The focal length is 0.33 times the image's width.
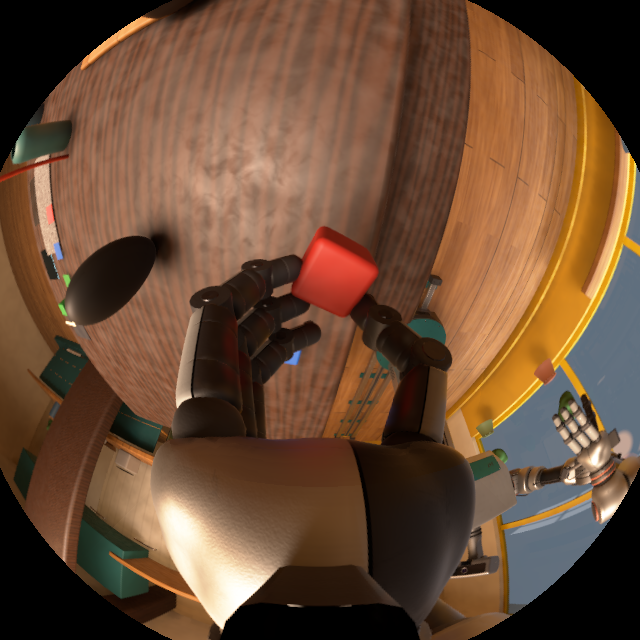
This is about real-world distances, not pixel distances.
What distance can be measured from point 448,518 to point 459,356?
6.448ft

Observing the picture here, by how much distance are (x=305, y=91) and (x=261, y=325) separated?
0.262 meters

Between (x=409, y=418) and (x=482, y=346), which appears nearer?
(x=409, y=418)

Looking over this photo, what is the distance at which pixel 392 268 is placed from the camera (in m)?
0.585

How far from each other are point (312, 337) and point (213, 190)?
23.0 centimetres

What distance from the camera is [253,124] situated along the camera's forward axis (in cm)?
16.3

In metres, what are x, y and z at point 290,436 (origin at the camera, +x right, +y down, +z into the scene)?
(-0.101, 0.397, 0.645)

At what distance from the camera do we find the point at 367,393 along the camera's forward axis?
179.7 cm

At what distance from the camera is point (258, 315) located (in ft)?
0.347

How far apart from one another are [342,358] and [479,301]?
1.381 metres

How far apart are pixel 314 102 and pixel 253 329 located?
25.4 cm

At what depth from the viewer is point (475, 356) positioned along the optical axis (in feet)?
5.155

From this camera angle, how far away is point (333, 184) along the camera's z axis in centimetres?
21.4

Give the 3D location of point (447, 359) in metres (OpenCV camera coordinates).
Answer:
(0.059, 0.018, 0.085)

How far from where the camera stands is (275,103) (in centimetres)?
14.7

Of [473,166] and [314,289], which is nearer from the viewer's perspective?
[314,289]

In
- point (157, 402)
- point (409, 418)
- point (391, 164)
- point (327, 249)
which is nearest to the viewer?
point (409, 418)

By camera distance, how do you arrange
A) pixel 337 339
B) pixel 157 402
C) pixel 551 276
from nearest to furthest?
pixel 337 339 < pixel 157 402 < pixel 551 276

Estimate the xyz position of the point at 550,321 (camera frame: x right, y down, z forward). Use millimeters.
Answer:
(1862, 12, 983)

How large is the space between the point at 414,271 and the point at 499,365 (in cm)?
188.1

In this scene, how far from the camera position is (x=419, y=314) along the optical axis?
1128 millimetres

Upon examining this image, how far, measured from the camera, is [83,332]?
369 millimetres

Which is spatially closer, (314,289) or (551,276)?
(314,289)
